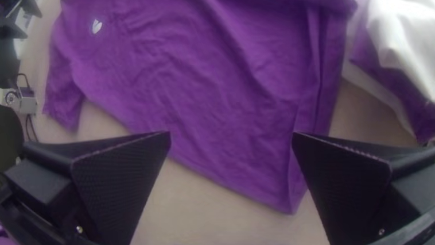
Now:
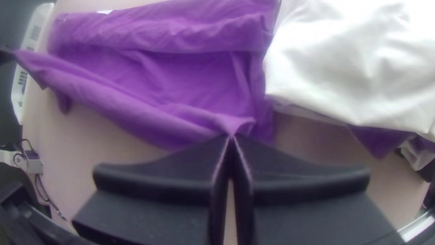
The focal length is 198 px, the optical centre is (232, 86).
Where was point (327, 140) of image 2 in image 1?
[376, 116]
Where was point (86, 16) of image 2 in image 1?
out of view
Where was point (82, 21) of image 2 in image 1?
out of view
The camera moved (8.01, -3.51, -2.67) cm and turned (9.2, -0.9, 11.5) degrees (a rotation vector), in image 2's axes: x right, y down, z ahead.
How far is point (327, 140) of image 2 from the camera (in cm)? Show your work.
Match in image 1: (376, 116)
Lens distortion: too large to triangulate
Depth by eye ≈ 22.9 cm
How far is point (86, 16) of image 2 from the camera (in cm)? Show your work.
Match in image 1: out of view, so can't triangulate
Depth by eye ≈ 33.1 cm
